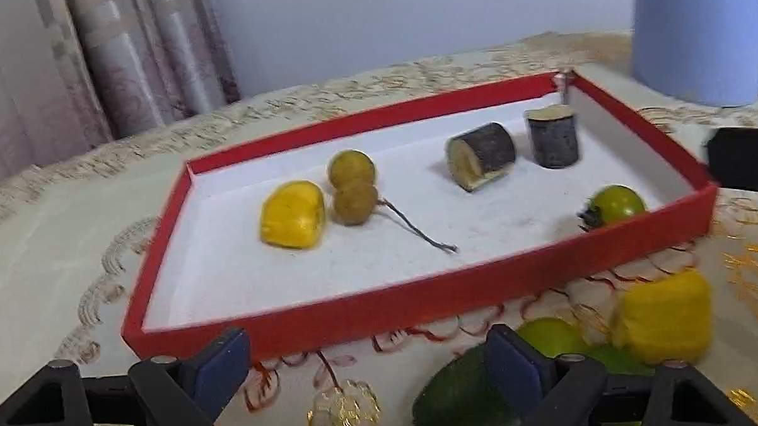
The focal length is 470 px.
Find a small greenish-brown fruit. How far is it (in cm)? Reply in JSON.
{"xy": [349, 164], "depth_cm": 30.0}
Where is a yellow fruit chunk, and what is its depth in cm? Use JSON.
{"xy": [661, 320], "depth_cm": 16.3}
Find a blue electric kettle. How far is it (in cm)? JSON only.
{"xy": [707, 30], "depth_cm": 31.6}
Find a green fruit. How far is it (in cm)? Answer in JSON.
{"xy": [461, 411], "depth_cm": 15.2}
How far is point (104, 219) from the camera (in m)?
0.370
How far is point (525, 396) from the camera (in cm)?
10.3
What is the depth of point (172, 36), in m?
0.935
